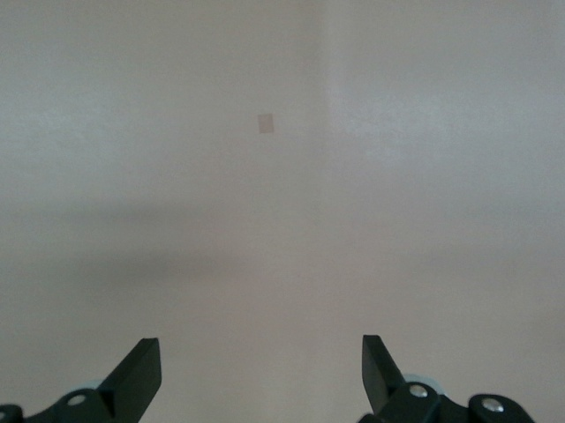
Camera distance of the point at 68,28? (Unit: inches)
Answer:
Roughly 20.4 inches.
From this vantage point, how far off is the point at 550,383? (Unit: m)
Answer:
0.652 metres from the camera.
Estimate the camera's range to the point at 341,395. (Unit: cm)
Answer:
Approximately 63.9 centimetres.
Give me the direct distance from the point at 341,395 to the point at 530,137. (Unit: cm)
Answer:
Close to 56.7 centimetres.
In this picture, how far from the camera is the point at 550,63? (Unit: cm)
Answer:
Estimated at 55.5 centimetres.
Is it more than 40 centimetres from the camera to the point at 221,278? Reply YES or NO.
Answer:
YES
